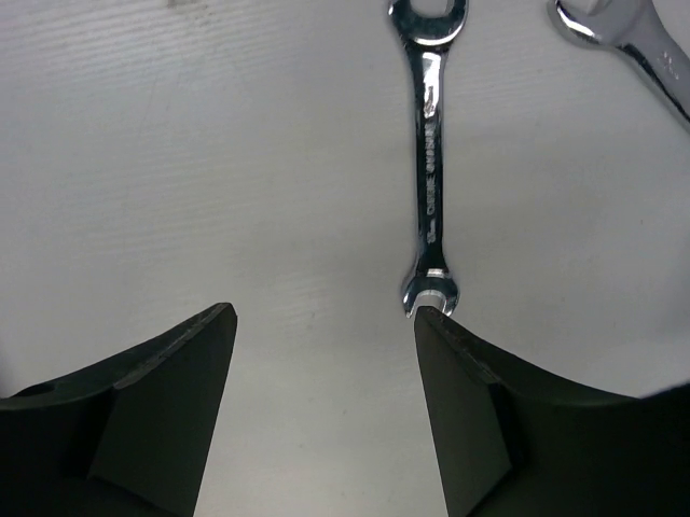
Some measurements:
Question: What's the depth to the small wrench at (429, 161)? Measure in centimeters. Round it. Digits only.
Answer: 22

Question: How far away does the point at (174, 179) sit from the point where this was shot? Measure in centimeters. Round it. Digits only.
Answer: 21

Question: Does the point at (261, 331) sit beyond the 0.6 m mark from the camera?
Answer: no

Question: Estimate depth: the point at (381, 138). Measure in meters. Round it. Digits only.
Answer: 0.22

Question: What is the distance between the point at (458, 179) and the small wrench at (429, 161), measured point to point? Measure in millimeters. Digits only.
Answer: 20

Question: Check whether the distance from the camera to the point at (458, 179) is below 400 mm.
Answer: yes

